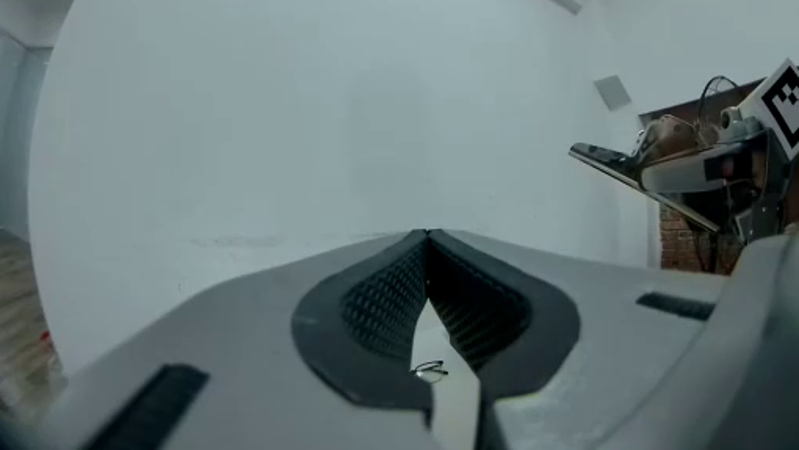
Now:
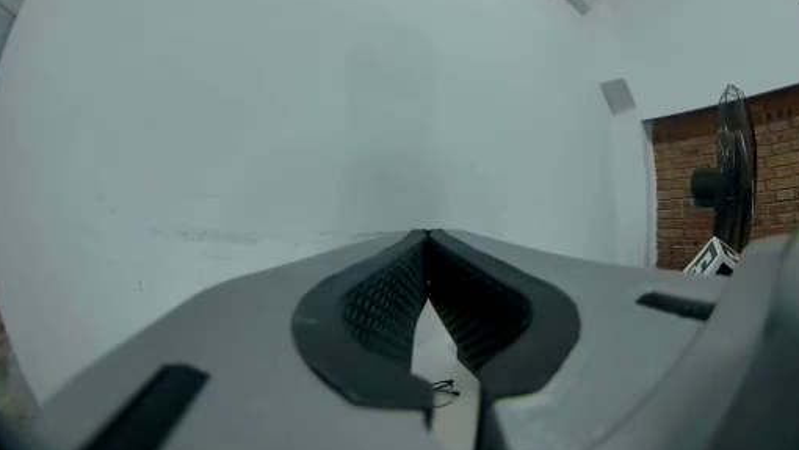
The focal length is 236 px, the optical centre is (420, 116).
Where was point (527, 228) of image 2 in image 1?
[518, 226]
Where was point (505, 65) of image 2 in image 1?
[490, 76]
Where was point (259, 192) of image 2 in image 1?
[277, 203]
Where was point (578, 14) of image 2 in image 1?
[569, 15]
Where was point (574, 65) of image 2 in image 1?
[565, 66]
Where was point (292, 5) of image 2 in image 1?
[293, 45]
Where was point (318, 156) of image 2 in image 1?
[324, 171]
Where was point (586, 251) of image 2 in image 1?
[585, 246]
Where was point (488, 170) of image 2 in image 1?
[476, 175]
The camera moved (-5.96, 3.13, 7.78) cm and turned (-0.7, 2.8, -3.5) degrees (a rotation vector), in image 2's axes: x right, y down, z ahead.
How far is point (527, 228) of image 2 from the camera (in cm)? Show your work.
Same point in image 1: (518, 226)
Lens distortion: too large to triangulate
Depth: about 65.0 cm
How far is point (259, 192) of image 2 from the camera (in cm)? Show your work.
Same point in image 1: (277, 203)
Lens distortion: too large to triangulate
Depth: about 35.6 cm
